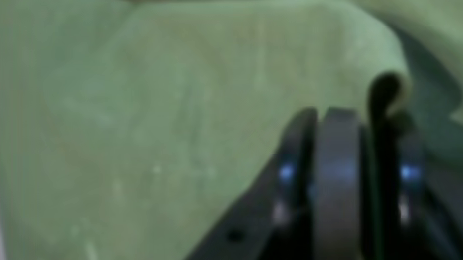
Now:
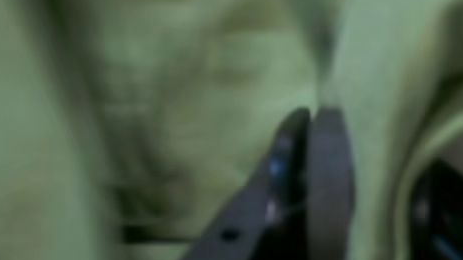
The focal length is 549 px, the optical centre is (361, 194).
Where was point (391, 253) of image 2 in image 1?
moved
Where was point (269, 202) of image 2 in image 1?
on the gripper
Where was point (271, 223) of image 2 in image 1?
on the gripper
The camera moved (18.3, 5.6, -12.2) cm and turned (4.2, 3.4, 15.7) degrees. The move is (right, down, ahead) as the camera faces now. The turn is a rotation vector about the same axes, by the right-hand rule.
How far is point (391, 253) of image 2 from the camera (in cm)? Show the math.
In image 1: it moved, so can't triangulate
Estimated depth ≈ 9.2 cm
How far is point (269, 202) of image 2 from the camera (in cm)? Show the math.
In image 1: it moves with the camera, so can't triangulate
Estimated depth ≈ 8.9 cm
